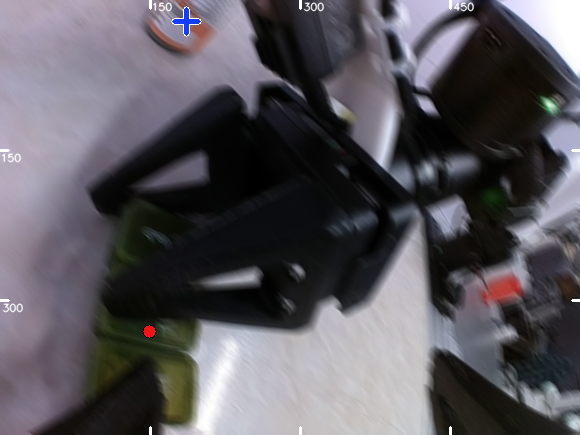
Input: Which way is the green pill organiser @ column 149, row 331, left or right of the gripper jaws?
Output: left
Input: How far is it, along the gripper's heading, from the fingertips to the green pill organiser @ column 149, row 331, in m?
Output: 0.014
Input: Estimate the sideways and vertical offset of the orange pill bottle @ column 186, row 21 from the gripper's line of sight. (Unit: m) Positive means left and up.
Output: 0.075, 0.129
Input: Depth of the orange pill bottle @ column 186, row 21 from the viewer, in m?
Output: 0.190
